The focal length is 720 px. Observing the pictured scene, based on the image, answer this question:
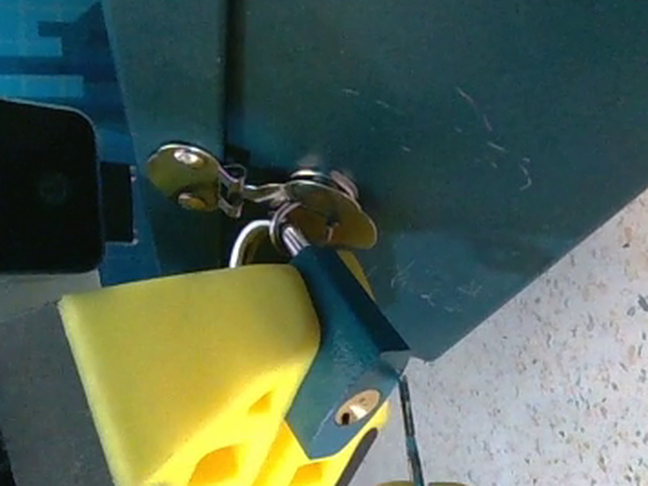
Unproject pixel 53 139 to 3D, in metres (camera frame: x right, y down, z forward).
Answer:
(-0.066, -0.026, 0.186)

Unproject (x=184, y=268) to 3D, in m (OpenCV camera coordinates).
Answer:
(-0.028, 0.005, 0.152)

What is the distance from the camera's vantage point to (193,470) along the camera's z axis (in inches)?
4.44

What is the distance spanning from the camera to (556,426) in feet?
0.714

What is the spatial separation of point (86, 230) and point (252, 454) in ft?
0.307

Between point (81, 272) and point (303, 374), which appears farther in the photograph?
point (81, 272)

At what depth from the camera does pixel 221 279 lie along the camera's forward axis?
0.114 metres

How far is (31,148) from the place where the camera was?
7.12 inches

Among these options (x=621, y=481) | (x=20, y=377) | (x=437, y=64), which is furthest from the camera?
(x=621, y=481)

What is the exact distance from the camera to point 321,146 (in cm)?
10.7

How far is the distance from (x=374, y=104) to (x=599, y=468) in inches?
5.73

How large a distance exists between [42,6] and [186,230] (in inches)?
28.86

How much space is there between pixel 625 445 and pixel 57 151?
16.4 cm

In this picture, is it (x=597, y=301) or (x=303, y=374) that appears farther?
(x=597, y=301)

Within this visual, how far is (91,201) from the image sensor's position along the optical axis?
191mm

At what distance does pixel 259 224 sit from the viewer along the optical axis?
124 millimetres

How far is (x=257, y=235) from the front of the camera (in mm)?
125
